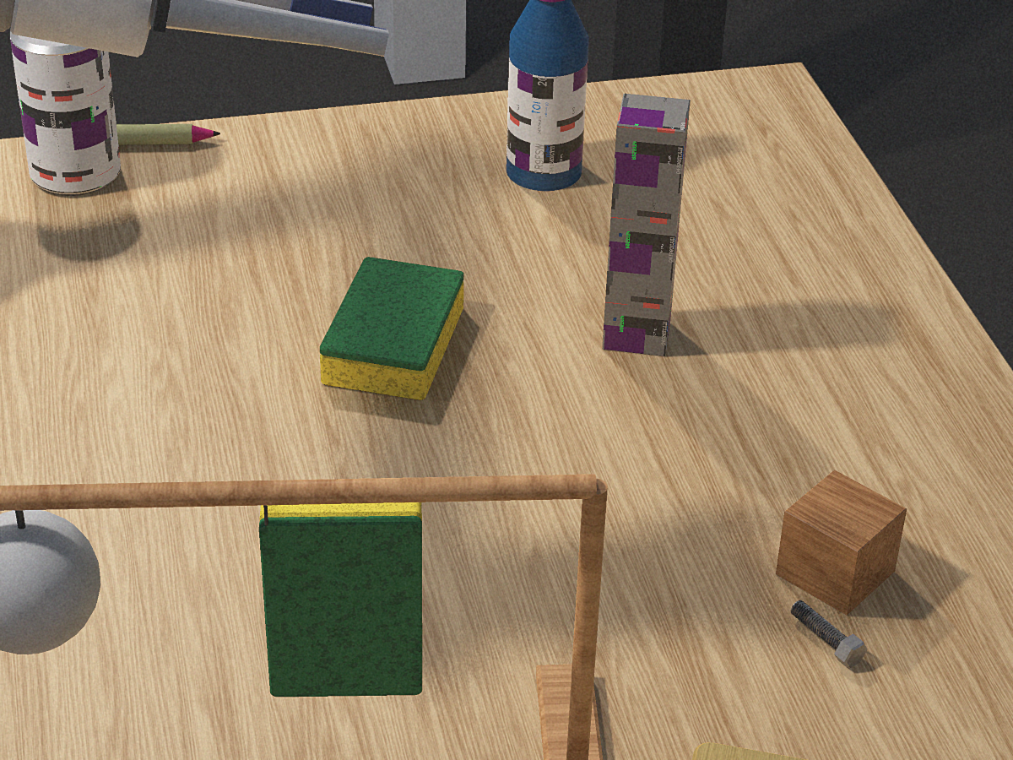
Query: Tell me how far into the scene the box at pixel (644, 223) sits, measured from the camera. Use centimetres. A rough figure will do. Leave out the unit.
Result: 129
Query: Give me the depth of the can at pixel (67, 115). Use centimetres. A rough figure will do. Leave out the unit.
Result: 144
Query: what depth is point (194, 127) at
Use centimetres. A rough figure will do. Leave out the unit.
Result: 154
Query: What is the depth value of point (918, 717)? Use centimetres. A rough figure will do. Leave out the unit.
Result: 110
Query: Of the sponge at pixel (343, 599) and point (513, 7), which one is farther from the camera?
Result: point (513, 7)
Query: What's the depth of point (374, 409) in this frame? Use centimetres. A rough figure will do. Leave out the unit.
Result: 130
Query: Could you check if point (230, 18) is closer to the camera than 200 cm? Reply YES or NO.
Result: YES
Query: distance from camera to point (999, 621)? Use centimetres. A rough figure will do. Leave out the unit.
Result: 116
